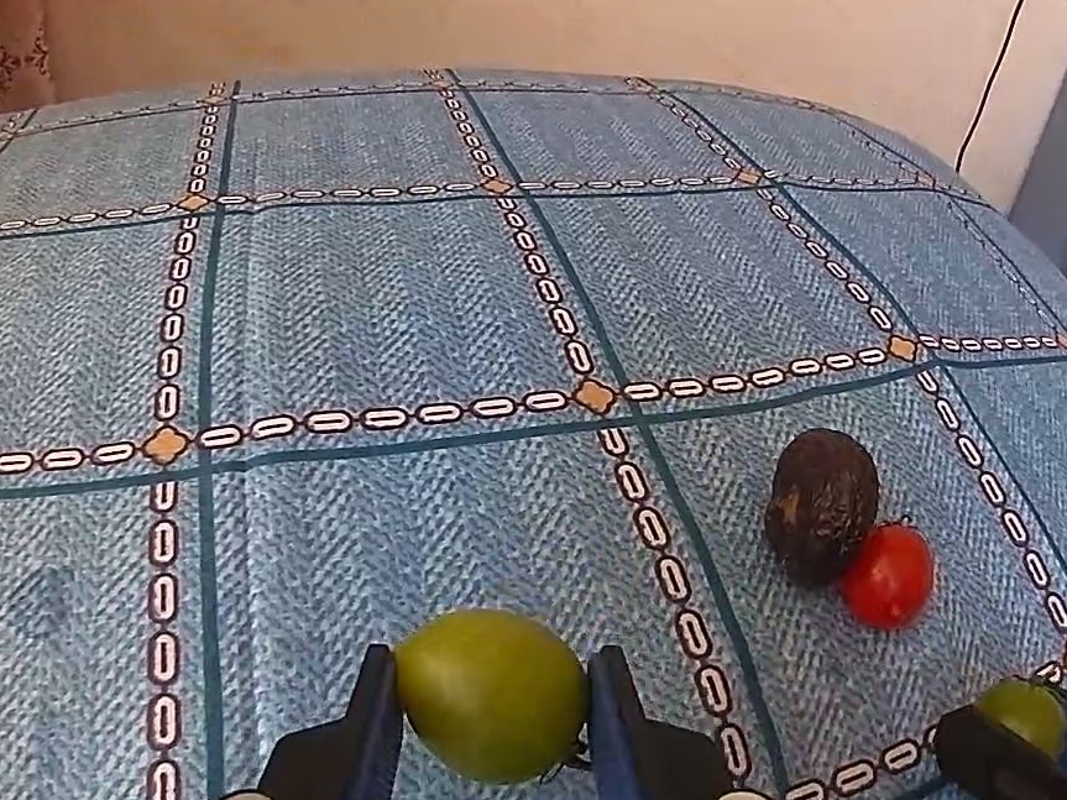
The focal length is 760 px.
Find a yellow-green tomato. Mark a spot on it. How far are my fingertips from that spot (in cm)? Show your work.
Where the fingertips would meet: pixel (487, 677), depth: about 13.1 cm
Yellow-green tomato: pixel (492, 694), depth: about 10.6 cm
Forward = object depth - fingertip depth = 10.6 - 13.1 = -2.5 cm
Right of the fingertips: about 0.1 cm
Down from the fingertips: about -0.4 cm
Distance = sqrt(forward^2 + right^2 + down^2) = sqrt((-2.5)^2 + 0.1^2 + (-0.4)^2) = 2.5 cm
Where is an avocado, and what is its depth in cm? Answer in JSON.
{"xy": [822, 506], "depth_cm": 17.5}
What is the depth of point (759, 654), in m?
0.180
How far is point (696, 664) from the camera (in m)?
0.177
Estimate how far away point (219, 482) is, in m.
0.195
